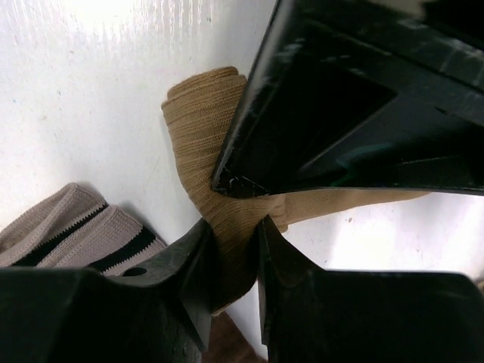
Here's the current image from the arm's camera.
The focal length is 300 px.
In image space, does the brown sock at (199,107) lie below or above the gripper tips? Above.
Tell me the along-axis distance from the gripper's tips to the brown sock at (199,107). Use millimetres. About 13 millimetres.
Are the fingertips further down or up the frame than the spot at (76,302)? Up.
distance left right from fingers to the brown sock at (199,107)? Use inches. Left 0.5 inches.
